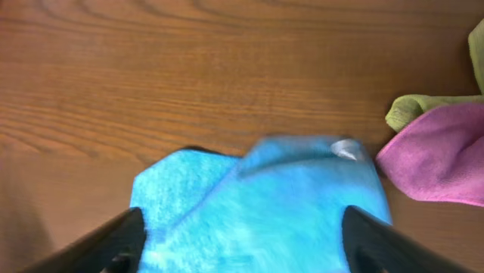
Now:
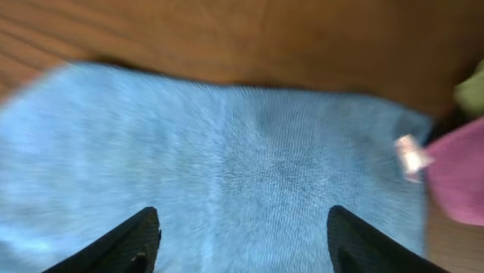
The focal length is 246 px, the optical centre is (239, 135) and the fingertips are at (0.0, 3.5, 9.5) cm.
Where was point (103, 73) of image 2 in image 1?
[195, 154]
